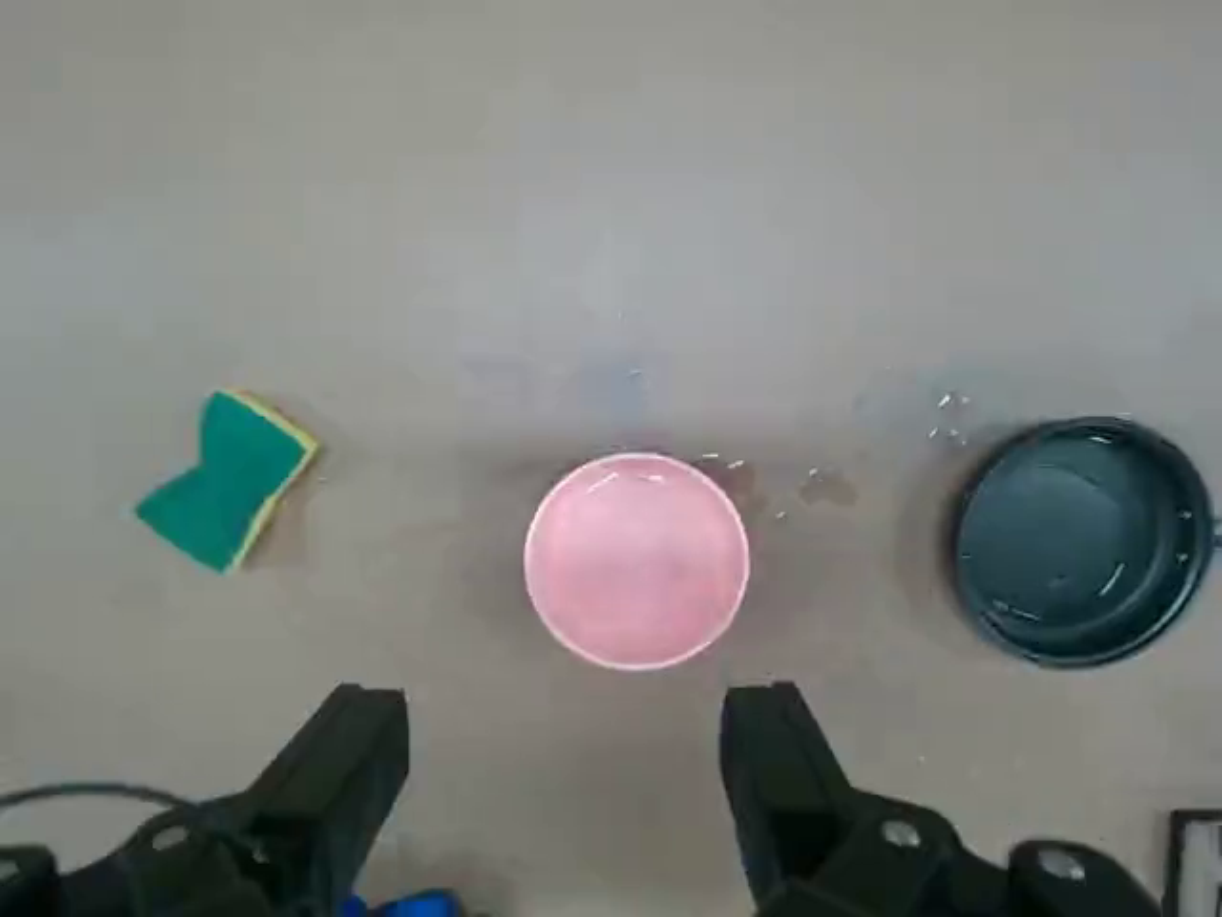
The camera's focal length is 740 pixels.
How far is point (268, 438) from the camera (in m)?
0.483
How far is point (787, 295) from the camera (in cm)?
46.9
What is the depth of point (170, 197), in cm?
46.6
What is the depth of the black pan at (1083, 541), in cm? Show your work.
Real size ~ 16.3 cm
Edges: (1081, 419), (1081, 667)
Size in pixels = 667 - 419 = 248 px
Distance = focal length * real size / size in pixels = 740 * 16.3 / 248 = 48.6 cm
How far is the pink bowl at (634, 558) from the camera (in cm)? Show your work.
Real size ~ 13.7 cm
Edges: (524, 561), (749, 561)
Size in pixels = 749 - 524 = 225 px
Distance = focal length * real size / size in pixels = 740 * 13.7 / 225 = 45.1 cm
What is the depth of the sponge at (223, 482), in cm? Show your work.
Real size ~ 11.6 cm
Edges: (179, 547), (275, 409)
Size in pixels = sqrt((275 - 179)**2 + (547 - 409)**2) = 168 px
Distance = focal length * real size / size in pixels = 740 * 11.6 / 168 = 51.1 cm
